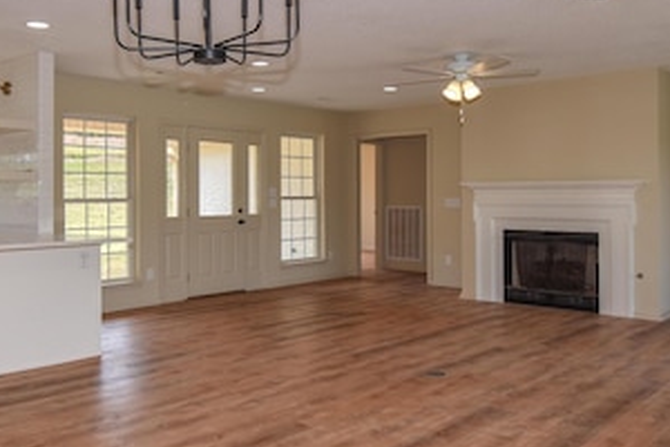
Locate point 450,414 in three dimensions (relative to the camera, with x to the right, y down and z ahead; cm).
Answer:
(62, 104, 389)

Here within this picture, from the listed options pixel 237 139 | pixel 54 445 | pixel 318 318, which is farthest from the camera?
pixel 237 139

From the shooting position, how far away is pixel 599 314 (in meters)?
7.05

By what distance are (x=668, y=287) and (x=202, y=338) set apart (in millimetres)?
4502

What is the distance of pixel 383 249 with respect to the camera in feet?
36.6

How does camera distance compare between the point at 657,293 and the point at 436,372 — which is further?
the point at 657,293

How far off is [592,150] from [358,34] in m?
3.15

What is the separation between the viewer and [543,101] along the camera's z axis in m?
7.40

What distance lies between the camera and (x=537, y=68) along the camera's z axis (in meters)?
6.54

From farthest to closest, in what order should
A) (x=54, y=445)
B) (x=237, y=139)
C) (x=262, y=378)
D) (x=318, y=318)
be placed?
(x=237, y=139), (x=318, y=318), (x=262, y=378), (x=54, y=445)

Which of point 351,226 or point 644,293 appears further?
point 351,226

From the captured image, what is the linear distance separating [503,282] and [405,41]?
3.40 meters

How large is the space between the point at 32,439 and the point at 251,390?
1.34 m

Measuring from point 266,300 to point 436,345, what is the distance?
2.81 meters

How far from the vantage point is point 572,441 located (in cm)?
353

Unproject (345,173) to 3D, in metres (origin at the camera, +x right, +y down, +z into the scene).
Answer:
(0.12, -0.72, 10.03)

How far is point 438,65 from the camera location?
21.0ft

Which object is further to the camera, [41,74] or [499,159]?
[499,159]

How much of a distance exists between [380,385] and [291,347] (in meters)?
1.20

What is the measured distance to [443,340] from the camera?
18.9 ft

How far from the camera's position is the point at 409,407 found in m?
4.00

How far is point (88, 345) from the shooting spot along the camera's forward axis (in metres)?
5.07

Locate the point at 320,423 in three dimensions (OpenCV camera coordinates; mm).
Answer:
(-87, 1054, 3695)
